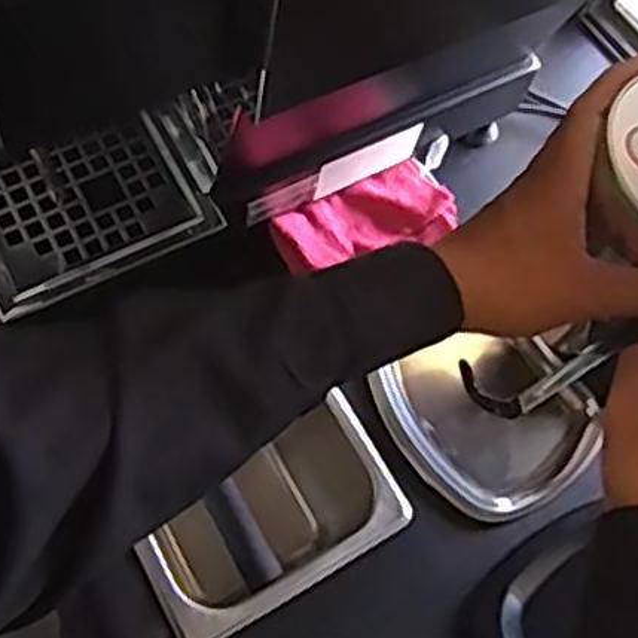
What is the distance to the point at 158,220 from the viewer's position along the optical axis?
619mm

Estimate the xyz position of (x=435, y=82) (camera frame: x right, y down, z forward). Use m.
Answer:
(0.085, -0.174, 0.657)

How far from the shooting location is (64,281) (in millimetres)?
594

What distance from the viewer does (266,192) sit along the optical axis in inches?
25.87

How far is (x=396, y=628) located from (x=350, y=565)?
46 mm

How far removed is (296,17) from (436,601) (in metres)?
0.401

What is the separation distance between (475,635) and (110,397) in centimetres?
34.9

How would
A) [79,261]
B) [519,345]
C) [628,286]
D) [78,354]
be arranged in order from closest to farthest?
[78,354] < [628,286] < [79,261] < [519,345]

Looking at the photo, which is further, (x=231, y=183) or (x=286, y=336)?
(x=231, y=183)

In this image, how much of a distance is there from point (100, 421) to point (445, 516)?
345 millimetres

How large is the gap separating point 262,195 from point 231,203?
0.079 ft

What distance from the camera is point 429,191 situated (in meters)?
0.724

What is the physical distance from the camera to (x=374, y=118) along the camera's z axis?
0.654 meters

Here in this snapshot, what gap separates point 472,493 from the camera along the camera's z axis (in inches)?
26.28

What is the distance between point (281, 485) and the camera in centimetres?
82.6

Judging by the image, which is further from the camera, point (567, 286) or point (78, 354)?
point (567, 286)

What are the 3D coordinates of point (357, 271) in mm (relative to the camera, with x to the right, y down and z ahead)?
(19, -26, 472)

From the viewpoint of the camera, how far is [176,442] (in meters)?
0.403

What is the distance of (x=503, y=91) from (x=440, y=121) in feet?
0.190

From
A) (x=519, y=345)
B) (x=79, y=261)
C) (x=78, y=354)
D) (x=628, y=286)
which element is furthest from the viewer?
(x=519, y=345)

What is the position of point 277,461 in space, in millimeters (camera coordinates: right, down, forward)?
(-38, 121, 826)

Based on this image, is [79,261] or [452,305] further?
[79,261]

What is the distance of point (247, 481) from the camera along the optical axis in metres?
0.824
